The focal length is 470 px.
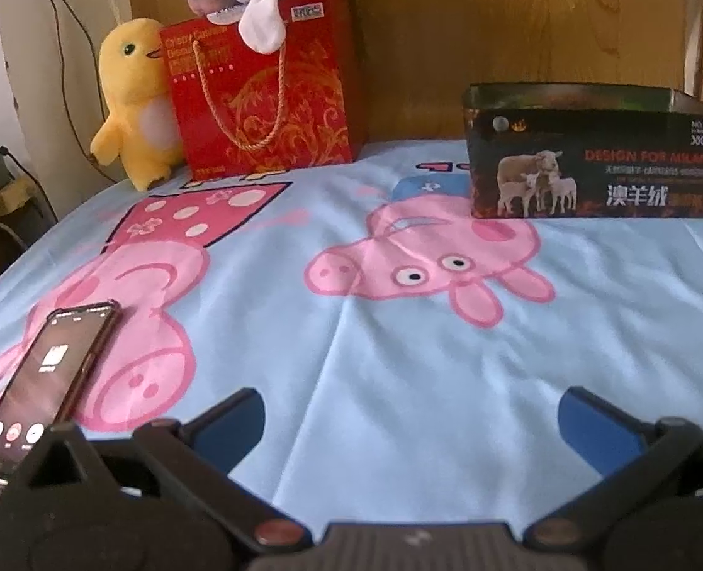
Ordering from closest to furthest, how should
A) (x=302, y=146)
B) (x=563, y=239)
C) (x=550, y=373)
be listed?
(x=550, y=373), (x=563, y=239), (x=302, y=146)

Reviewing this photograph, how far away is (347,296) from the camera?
0.910 feet

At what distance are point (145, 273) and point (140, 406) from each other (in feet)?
0.500

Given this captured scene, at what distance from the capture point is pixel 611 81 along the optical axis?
1.522ft

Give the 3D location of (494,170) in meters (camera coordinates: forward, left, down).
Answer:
(0.306, -0.097, -0.080)

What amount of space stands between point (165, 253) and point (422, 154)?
0.274 metres

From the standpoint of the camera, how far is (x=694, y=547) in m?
0.043

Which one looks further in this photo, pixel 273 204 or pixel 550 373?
pixel 273 204

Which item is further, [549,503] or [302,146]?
[302,146]

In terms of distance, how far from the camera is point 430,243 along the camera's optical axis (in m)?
0.311

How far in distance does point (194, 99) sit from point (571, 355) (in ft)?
1.511

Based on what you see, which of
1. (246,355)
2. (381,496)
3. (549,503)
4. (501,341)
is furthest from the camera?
(246,355)

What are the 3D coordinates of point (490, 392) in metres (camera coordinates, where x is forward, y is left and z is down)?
(0.197, -0.061, 0.048)

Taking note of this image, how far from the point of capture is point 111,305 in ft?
0.995

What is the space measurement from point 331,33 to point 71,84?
0.486 metres

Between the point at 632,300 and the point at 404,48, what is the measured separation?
41.8 cm

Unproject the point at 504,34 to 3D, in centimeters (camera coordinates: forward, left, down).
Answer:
(46.6, -16.8, -29.2)

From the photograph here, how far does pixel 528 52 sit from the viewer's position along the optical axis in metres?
0.471

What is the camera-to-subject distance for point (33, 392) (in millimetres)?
241

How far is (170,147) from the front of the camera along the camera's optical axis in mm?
531

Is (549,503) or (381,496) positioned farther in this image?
(381,496)

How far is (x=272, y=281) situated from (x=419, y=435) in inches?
6.14

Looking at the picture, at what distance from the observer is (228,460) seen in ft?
0.370
